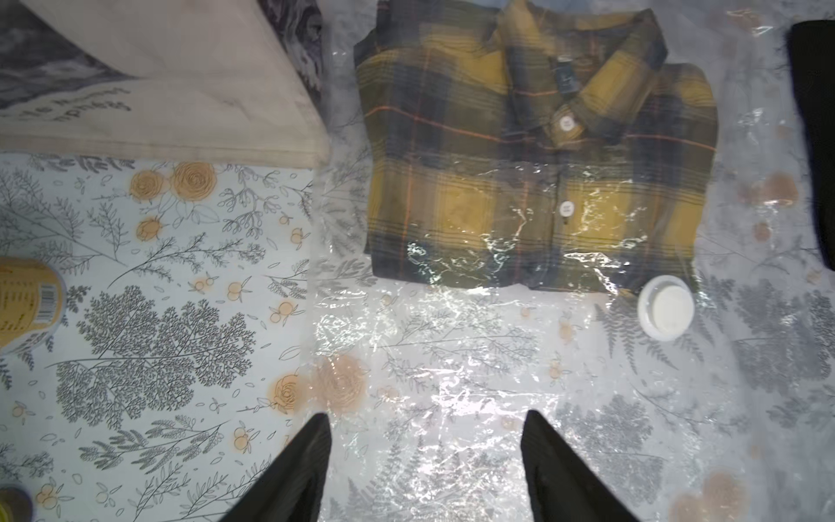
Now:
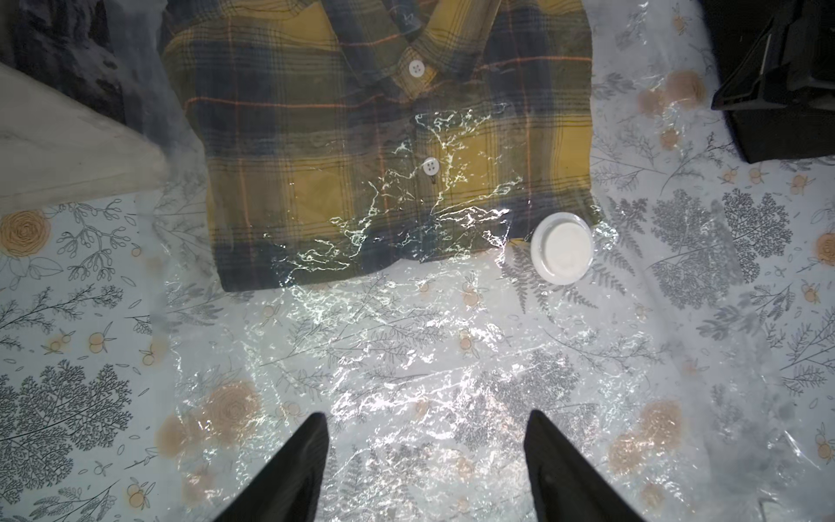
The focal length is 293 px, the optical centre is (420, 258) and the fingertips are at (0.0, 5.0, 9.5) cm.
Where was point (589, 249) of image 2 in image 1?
[691, 314]
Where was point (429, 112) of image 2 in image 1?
[573, 163]
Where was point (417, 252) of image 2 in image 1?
[543, 280]
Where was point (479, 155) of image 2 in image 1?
[613, 209]
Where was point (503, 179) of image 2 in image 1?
[630, 234]
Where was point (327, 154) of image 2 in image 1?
[486, 179]
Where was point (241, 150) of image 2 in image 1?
[413, 158]
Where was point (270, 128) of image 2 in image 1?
[440, 145]
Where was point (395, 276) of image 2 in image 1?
[503, 296]
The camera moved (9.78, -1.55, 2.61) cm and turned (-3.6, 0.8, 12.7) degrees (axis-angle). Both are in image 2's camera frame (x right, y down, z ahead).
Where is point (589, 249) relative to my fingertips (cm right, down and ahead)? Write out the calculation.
In image 1: (691, 314)
Lens distortion: small
With the camera's turn undone = (691, 314) rotated by (3.6, -0.8, -12.7) degrees = (686, 235)
Shift in x = 686 − 589 = 97 px
Pixels from centre = 686 − 420 = 266 px
Depth = (focal length × move right − pixels from centre × move ahead) / shift = (293 × 9.78 − 266 × 2.61) / 97 = (2865.54 − 694.26) / 97 = 2171.28 / 97 = 22.4 cm
Right of the camera = (x − centre x) × depth / focal length = (589 − 420) × 22.4 / 293 = 12.9 cm
Down from the camera = (y − centre y) × depth / focal length = (249 − 258) × 22.4 / 293 = -0.7 cm
Offset = (right, down, depth) − fingertips = (12.9, -0.7, 22.4) − (0.0, 5.0, 9.5) = (12.9, -5.7, 12.9) cm
Between the fingers? no
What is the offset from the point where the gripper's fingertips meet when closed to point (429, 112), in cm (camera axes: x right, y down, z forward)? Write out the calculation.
In image 1: (573, 163)
Lens distortion: small
With the camera's turn undone = (573, 163) rotated by (3.6, -0.8, -12.7) degrees = (545, 111)
Shift in x = 545 − 429 = 116 px
Pixels from centre = 545 − 420 = 125 px
Depth = (focal length × move right − pixels from centre × move ahead) / shift = (293 × 9.78 − 125 × 2.61) / 116 = (2865.54 − 326.25) / 116 = 2539.29 / 116 = 21.9 cm
Right of the camera ≈ 0.6 cm
Down from the camera ≈ -10.2 cm
Offset = (right, down, depth) − fingertips = (0.6, -10.2, 21.9) − (0.0, 5.0, 9.5) = (0.6, -15.2, 12.4) cm
Between the fingers? no
